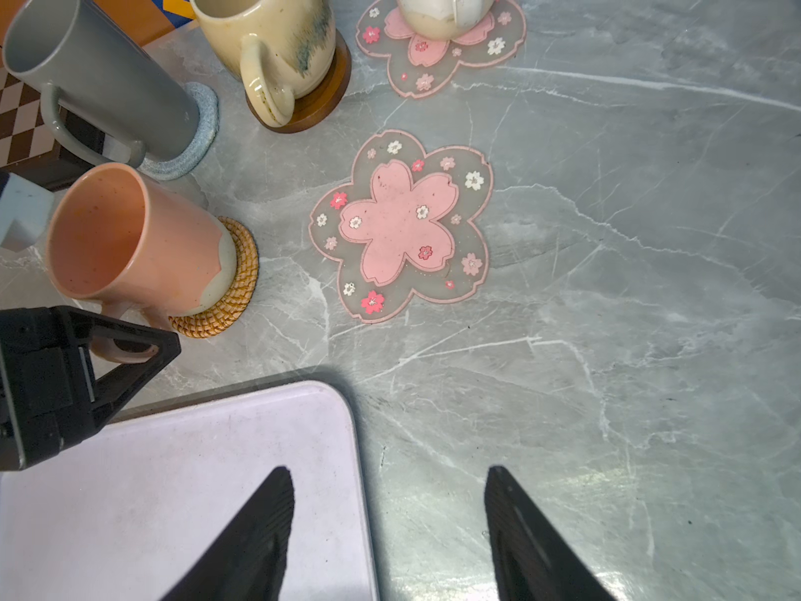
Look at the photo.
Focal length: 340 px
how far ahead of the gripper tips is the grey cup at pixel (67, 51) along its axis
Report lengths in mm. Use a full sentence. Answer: In the gripper's forward direction, the gap from the tips to the grey cup measures 229 millimeters.
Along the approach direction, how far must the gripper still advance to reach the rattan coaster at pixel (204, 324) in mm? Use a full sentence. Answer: The axial distance from the jaws to the rattan coaster at pixel (204, 324) is 193 millimeters.
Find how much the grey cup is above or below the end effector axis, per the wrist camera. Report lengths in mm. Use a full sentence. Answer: Relative to where the jaws point in the wrist view, the grey cup is 126 millimeters up.
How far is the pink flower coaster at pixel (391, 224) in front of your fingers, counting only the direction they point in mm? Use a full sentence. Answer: Measured along the approach axis, the fingertips are short of the pink flower coaster at pixel (391, 224) by 207 millimeters.
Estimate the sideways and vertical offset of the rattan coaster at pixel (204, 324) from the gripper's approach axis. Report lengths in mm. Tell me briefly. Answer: The gripper should go 166 millimeters left and 69 millimeters down.
